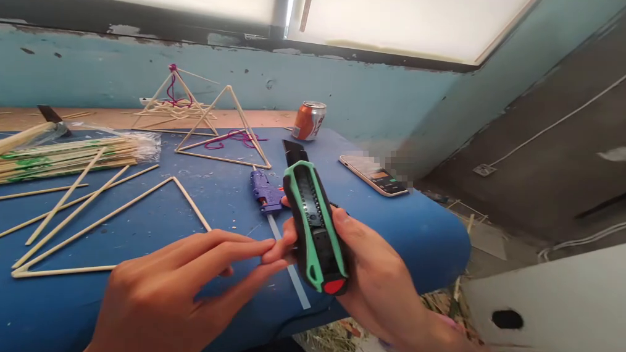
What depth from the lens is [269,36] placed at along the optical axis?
0.497 meters

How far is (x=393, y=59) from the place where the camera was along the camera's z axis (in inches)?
28.48

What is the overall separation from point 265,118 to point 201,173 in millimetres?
349

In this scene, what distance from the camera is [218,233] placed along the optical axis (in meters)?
0.147

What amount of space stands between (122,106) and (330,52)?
0.673 metres

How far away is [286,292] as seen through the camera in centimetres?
22.0

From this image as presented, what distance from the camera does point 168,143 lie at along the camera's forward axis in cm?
36.5

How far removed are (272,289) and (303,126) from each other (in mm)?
392

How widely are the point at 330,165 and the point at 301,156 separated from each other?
0.825ft

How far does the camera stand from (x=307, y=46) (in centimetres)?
56.2

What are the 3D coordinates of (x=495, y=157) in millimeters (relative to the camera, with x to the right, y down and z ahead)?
(1236, -179, 1566)

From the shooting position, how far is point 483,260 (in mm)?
1380

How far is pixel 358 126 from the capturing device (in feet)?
3.271

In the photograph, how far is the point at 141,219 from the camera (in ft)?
0.745

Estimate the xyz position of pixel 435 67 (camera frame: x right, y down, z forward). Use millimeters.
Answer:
(486, -584, 836)

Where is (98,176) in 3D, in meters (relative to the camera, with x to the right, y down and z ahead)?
(-0.331, 0.003, 0.255)

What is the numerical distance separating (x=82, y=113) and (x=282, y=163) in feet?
1.772

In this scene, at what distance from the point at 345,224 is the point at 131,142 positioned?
40.0cm
